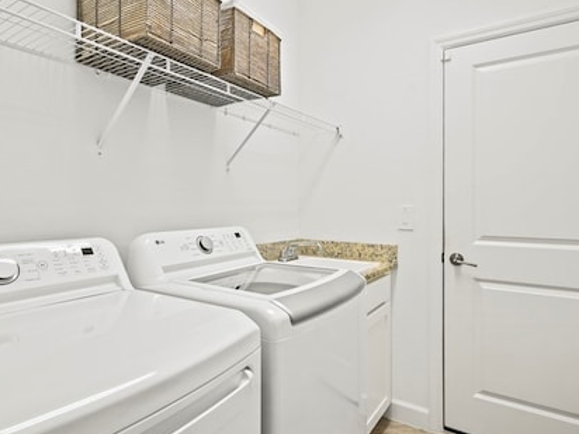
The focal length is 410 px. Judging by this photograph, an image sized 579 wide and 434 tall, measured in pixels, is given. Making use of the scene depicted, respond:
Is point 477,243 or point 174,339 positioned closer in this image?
point 174,339

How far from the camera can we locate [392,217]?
2410mm

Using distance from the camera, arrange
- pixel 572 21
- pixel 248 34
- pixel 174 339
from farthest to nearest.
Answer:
pixel 572 21 → pixel 248 34 → pixel 174 339

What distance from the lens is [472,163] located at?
7.21ft

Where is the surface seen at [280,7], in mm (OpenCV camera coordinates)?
(-68, -1298, 2565)

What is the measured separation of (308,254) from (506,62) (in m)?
1.46

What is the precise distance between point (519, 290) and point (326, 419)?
137 centimetres

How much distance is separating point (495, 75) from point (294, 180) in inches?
48.3

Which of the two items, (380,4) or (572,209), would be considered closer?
(572,209)

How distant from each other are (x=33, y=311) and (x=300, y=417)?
0.74 m

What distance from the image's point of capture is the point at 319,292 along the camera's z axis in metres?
1.24

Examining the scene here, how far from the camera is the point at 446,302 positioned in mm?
2272

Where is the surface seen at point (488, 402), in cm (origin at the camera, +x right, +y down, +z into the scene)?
(100, 95, 215)

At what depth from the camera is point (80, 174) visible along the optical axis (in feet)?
4.47

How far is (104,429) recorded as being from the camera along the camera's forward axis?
0.57 metres

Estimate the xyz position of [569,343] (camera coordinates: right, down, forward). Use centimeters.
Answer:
(129, 59, 200)

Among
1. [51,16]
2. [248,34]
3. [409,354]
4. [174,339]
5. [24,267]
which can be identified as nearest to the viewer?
[174,339]

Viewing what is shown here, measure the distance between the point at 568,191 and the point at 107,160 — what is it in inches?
79.5

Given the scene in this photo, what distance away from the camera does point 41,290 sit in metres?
1.04

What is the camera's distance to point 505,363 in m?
2.12

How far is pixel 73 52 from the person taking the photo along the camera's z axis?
134 centimetres

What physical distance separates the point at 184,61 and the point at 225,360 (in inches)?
40.3

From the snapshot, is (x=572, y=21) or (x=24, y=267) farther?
(x=572, y=21)
